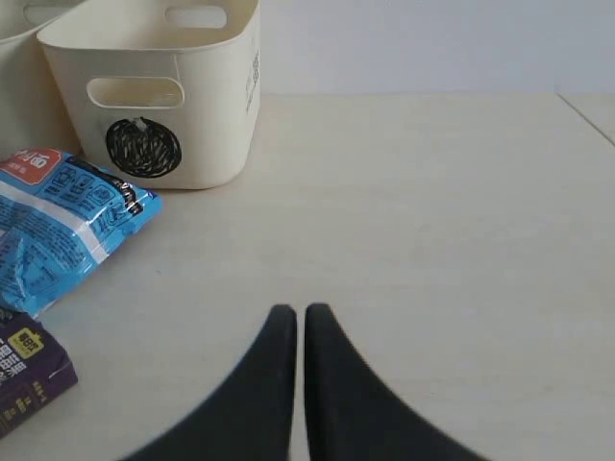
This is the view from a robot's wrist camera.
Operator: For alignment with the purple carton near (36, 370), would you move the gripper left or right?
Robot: Left, I think.
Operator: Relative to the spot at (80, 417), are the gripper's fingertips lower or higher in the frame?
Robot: The gripper's fingertips are higher in the frame.
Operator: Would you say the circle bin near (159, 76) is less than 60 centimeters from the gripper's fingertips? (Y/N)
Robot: Y
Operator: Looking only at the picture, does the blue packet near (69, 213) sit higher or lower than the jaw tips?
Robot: The blue packet near (69, 213) is higher in the picture.
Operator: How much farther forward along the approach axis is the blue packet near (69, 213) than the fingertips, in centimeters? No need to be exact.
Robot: 24 centimeters from the fingertips.
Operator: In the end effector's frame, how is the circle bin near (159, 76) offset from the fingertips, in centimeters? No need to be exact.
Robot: In the end effector's own frame, reaching the circle bin near (159, 76) takes a move of 12 centimeters to the left, 4 centimeters up and 30 centimeters forward.
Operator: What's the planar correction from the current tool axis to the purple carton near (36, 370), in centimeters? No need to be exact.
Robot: You'd move 15 centimeters to the left and 11 centimeters down.
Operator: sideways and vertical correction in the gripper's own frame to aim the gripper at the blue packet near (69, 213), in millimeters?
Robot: The sideways and vertical offset from the gripper's axis to the blue packet near (69, 213) is 175 millimeters to the left and 56 millimeters down.
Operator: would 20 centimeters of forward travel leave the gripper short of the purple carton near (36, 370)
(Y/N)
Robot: N
